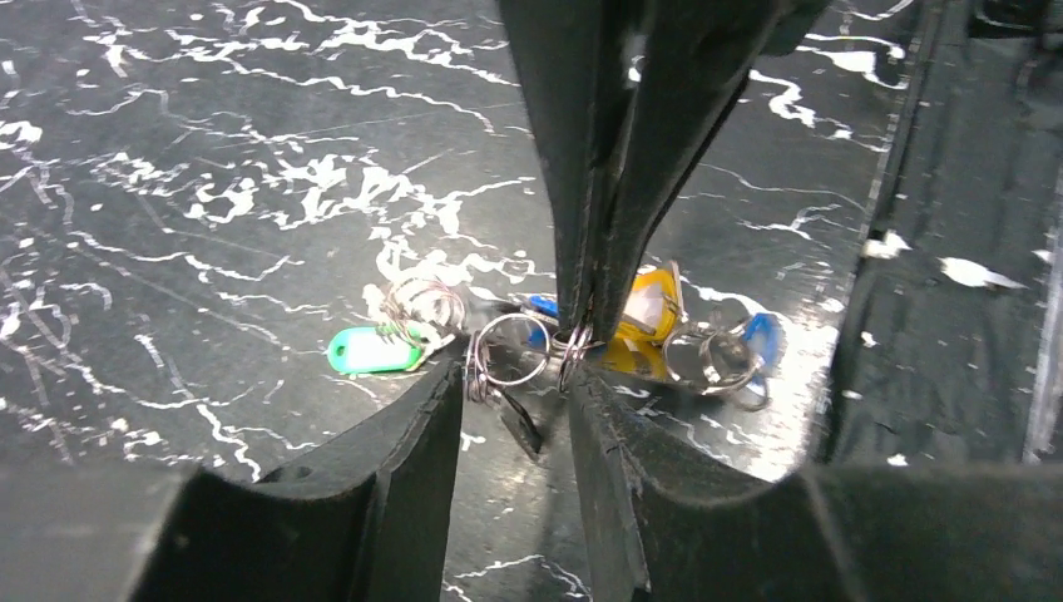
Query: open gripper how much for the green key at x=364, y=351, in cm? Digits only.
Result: 2.2
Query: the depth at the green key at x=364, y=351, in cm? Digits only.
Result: 26.3
